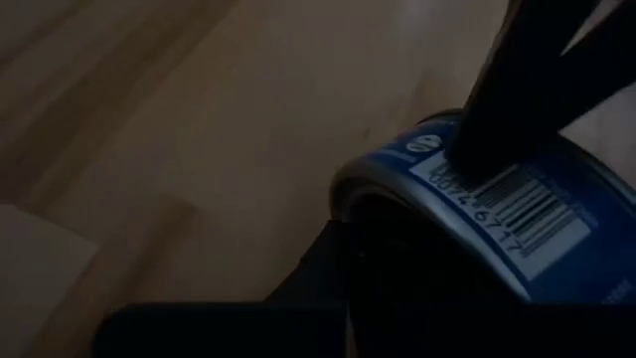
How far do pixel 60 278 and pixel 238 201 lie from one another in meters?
0.06

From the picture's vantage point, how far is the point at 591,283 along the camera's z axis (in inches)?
2.54

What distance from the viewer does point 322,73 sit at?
0.17m

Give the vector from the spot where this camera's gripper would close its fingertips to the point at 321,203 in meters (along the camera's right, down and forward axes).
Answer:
(-0.010, -0.010, 0.026)

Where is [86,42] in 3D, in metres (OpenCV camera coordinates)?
(-0.098, -0.059, 0.134)

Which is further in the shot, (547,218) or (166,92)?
(166,92)

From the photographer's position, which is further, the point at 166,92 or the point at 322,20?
the point at 322,20

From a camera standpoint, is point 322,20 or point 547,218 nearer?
point 547,218

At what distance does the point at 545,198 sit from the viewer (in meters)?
0.07

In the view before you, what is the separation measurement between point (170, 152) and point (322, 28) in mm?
110

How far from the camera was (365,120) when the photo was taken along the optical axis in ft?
0.53

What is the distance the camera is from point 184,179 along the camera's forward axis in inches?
4.84

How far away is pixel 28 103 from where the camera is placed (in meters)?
0.12

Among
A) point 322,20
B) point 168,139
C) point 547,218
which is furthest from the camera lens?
point 322,20

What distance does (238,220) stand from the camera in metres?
0.12

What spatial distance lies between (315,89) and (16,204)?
0.12 meters

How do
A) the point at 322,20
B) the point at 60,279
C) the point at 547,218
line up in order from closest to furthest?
the point at 547,218 → the point at 60,279 → the point at 322,20

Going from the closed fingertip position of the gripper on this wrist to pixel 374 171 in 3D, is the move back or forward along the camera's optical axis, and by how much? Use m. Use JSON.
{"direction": "back", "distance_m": 0.024}

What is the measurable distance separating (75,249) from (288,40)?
0.13 meters

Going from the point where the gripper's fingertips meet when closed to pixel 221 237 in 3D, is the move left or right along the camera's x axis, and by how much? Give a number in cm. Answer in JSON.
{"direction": "left", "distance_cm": 4.7}

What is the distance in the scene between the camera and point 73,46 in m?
0.13

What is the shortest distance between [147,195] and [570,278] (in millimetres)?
126

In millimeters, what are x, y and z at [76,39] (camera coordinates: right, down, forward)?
(-102, -59, 132)

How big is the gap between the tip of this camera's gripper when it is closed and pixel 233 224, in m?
0.04

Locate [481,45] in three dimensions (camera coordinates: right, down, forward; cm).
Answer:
(11.1, -9.4, 22.0)

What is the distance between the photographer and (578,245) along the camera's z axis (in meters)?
0.07
